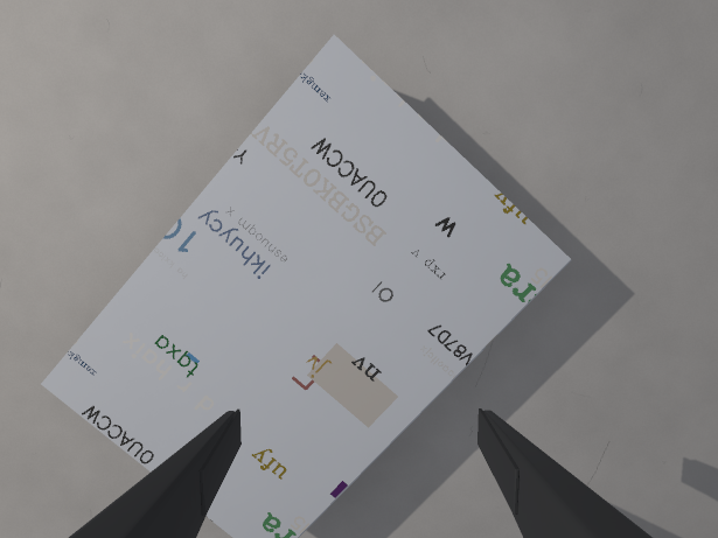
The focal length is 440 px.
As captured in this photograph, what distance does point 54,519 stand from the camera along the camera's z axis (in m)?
0.246

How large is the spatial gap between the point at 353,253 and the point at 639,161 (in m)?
0.149

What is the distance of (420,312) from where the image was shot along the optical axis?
7.50 inches

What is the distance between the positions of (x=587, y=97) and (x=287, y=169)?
0.148 metres

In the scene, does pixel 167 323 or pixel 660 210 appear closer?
pixel 167 323

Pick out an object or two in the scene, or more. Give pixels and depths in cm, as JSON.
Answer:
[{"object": "book", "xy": [309, 300], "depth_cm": 19.0}]

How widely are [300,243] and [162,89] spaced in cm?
10.7

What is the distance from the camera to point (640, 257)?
22.2 centimetres

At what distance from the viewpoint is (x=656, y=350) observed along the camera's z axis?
229 millimetres

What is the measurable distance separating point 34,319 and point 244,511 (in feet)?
0.481

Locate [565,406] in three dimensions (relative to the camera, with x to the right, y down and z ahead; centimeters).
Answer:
(10.9, 7.3, 23.3)

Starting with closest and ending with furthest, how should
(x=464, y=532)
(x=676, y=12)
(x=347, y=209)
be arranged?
1. (x=347, y=209)
2. (x=676, y=12)
3. (x=464, y=532)

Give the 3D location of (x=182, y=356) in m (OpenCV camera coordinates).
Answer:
(-0.078, 0.038, 0.195)

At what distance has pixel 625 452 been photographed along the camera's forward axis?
0.237 meters

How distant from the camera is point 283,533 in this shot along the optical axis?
0.206 m

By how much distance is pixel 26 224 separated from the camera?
22.3 centimetres

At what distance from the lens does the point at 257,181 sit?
0.183 meters

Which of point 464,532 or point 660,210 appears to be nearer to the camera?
point 660,210
